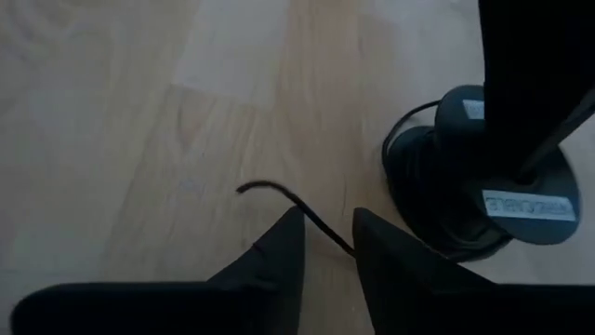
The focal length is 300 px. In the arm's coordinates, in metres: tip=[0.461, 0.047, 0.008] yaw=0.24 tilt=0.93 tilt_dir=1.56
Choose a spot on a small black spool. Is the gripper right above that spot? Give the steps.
Small black spool: at (441, 171)
Where the gripper would land: (324, 226)
Gap right in the image ≈ 0.037 m
Gap up in the image ≈ 0.018 m
Image right, in the arm's axes = (cos(yaw), sin(yaw)) = (cos(0.24), sin(0.24)) = (0.971, 0.238)
Image up, in the arm's axes = (-sin(yaw), cos(yaw)) = (-0.238, 0.971)
Move = gap right × image right + gap up × image up = 0.037 × (0.971, 0.238) + 0.018 × (-0.238, 0.971) = (0.032, 0.026) m
Target = tip + move = (0.461, 0.047) + (0.032, 0.026) = (0.493, 0.073) m
Distance to move = √(0.032² + 0.026²) = 0.041 m
Lined up (within 0.02 m)? 0.041 ≥ 0.02, so no
